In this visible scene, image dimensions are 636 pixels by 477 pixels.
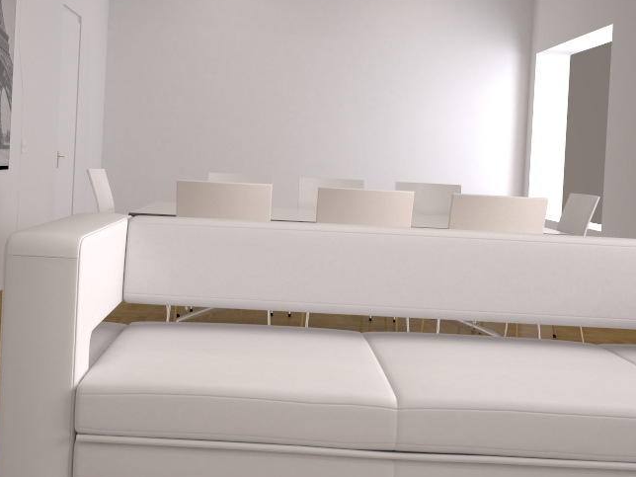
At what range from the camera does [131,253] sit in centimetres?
264

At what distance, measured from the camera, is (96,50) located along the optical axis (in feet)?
32.3

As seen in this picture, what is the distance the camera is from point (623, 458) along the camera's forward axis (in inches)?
83.4

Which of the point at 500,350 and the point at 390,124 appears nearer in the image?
the point at 500,350

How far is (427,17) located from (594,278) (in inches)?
331

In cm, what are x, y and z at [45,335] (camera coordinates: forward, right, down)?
(203, -63, 23)

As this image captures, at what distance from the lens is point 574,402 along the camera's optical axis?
6.97 ft

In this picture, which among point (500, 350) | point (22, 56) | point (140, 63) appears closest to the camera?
point (500, 350)

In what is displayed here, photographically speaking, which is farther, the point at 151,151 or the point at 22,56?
the point at 151,151

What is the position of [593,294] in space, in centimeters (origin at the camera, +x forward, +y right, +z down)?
(272, 83, 17)

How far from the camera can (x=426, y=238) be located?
2.71 metres

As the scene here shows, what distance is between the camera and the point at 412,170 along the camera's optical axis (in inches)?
425

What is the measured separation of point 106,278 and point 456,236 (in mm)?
1071

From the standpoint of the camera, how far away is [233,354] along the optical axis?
2.37 metres

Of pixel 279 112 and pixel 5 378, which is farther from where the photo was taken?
pixel 279 112

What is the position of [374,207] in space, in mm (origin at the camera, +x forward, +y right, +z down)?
(4340, 278, -152)

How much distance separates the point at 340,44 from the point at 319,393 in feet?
29.4

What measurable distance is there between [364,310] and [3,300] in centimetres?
110

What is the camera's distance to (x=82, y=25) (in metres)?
9.05

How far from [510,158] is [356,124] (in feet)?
6.32

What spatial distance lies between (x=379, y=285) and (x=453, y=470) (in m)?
0.71

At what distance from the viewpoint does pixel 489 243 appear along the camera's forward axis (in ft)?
8.94

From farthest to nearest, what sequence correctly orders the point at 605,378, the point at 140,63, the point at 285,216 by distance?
the point at 140,63 → the point at 285,216 → the point at 605,378
